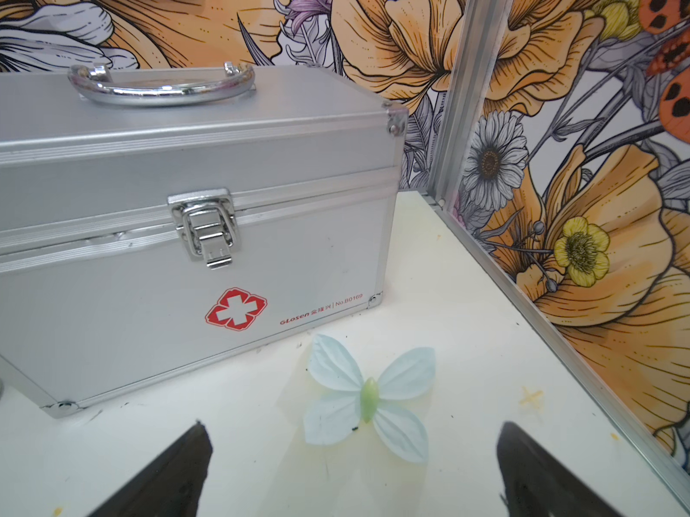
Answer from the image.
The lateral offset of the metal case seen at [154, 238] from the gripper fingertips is 10.7 cm to the left.
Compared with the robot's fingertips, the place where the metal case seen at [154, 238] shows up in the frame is higher.
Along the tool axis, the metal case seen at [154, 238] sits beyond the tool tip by 8.3 cm.
